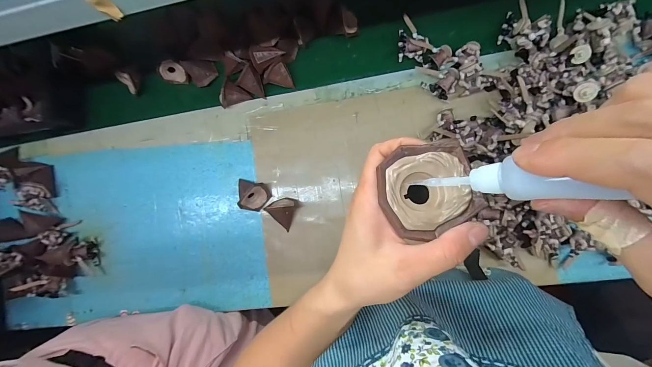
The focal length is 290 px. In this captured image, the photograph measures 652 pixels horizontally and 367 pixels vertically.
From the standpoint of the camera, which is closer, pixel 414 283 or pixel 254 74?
pixel 414 283

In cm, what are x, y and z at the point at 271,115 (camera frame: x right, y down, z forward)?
(-11.6, -14.6, 61.2)

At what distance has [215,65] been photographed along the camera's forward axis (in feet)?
2.101

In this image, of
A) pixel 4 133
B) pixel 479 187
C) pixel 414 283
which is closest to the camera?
pixel 479 187

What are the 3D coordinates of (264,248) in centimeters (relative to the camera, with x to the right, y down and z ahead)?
(-13.0, 13.7, 60.9)

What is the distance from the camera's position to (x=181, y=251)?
638 mm

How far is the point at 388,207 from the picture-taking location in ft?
0.622

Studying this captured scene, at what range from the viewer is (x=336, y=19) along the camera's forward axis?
23.05 inches

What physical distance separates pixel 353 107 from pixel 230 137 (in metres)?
0.275

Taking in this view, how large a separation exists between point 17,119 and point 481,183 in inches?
38.18

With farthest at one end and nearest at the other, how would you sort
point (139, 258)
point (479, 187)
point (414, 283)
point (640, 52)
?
point (139, 258), point (640, 52), point (414, 283), point (479, 187)

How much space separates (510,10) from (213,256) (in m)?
0.783

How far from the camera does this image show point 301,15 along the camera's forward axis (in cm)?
58.6

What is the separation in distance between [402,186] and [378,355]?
0.414 feet

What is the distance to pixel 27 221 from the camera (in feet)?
2.107

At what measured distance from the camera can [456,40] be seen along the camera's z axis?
0.568 m

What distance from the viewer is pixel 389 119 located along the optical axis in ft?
1.890

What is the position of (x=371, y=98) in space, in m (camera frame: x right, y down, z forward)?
(0.093, -0.173, 0.584)

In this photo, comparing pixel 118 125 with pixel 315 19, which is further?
pixel 118 125

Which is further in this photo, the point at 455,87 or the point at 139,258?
the point at 139,258

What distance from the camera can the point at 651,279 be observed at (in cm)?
12.0

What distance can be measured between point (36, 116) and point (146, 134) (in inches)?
10.45

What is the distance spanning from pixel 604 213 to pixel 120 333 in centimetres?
64.3
